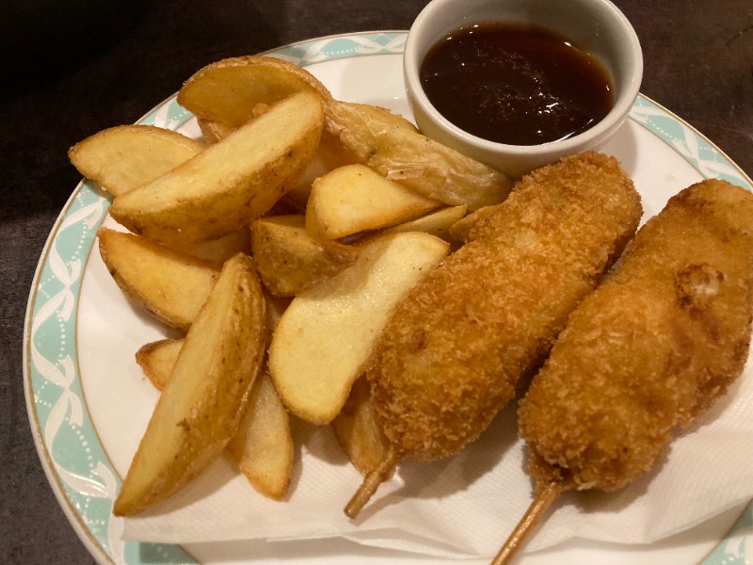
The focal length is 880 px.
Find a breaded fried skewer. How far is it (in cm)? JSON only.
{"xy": [495, 308], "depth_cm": 26.0}
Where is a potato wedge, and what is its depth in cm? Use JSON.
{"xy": [201, 390], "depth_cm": 24.0}
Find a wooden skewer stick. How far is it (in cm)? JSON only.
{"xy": [373, 481], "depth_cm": 25.1}
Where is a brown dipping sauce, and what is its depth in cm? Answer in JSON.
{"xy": [516, 84], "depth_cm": 30.7}
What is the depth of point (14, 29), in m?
0.348
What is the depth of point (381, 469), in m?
0.253
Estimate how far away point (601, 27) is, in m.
0.307
